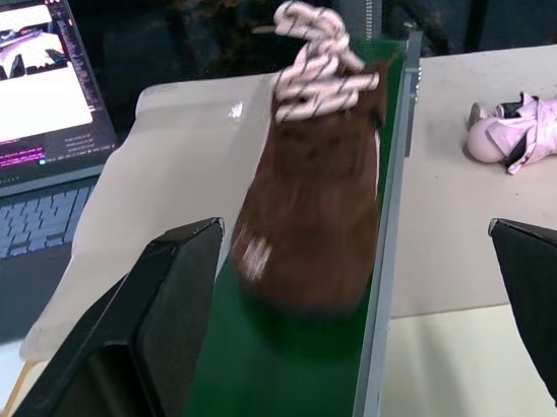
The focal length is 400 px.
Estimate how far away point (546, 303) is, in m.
0.08
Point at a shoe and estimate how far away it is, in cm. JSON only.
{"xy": [308, 221], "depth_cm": 17.2}
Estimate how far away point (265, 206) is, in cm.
18.1
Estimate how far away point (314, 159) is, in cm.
18.9
